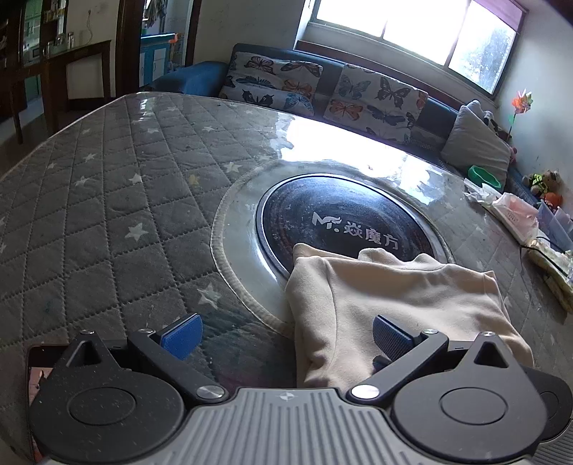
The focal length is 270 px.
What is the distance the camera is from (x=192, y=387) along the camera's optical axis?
0.062 meters

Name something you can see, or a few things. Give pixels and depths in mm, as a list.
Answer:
- grey quilted star-print cover (118,200): 260 mm
- black cooktop disc (344,222): 320 mm

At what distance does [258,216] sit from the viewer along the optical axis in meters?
0.292

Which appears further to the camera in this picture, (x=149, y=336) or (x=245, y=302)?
(x=245, y=302)

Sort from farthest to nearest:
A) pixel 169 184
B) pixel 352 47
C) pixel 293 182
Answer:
pixel 352 47, pixel 293 182, pixel 169 184

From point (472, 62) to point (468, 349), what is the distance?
3144 millimetres

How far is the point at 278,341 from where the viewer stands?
0.647 feet

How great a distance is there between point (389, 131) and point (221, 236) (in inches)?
65.63

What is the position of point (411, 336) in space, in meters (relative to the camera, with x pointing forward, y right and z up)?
(0.099, 0.051, -0.035)

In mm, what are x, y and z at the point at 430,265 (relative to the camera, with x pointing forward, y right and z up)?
(269, 160, -16)

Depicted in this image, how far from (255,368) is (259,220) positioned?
16.3 centimetres

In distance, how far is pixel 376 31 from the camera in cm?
177.4

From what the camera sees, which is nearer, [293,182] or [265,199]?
[265,199]

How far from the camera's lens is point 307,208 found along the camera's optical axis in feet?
1.056

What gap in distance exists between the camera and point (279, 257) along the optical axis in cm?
26.1

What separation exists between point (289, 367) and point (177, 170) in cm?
27.7

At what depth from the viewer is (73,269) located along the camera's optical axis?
190 millimetres

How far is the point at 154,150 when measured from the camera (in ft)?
1.125
